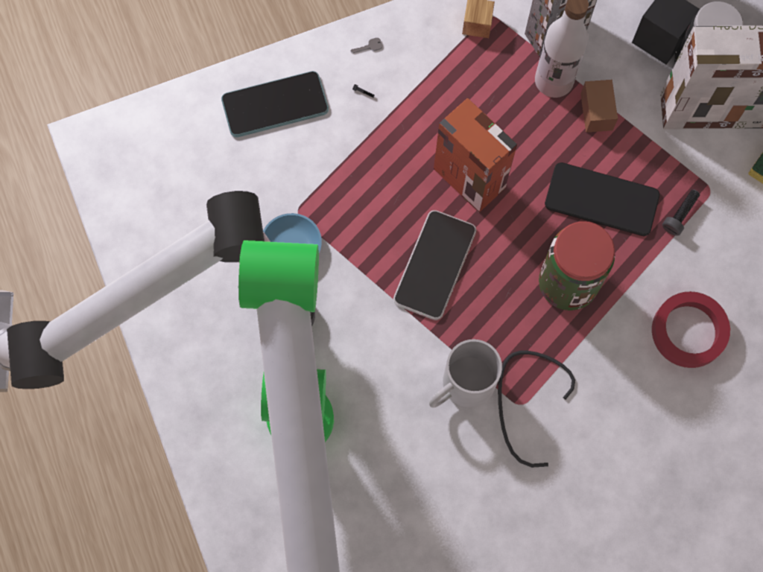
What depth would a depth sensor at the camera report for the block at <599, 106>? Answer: 6.3 feet or so.
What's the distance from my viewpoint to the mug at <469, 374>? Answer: Roughly 6.0 feet.
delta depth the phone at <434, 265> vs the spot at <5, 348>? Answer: I'd say 1.2 feet.
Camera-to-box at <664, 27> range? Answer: The camera is 6.2 feet from the box at <664, 27>.
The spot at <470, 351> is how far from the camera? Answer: Close to 5.9 feet.
